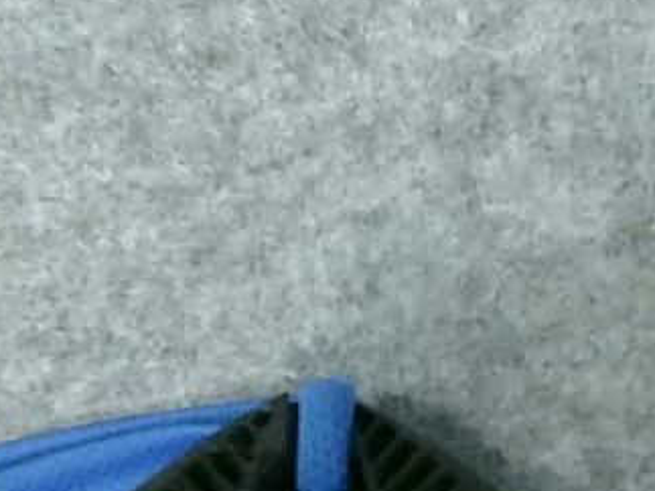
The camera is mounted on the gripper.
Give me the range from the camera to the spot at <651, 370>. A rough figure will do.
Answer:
12cm
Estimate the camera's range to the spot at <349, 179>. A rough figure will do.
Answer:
13cm
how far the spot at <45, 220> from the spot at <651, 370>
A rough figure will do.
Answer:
9cm
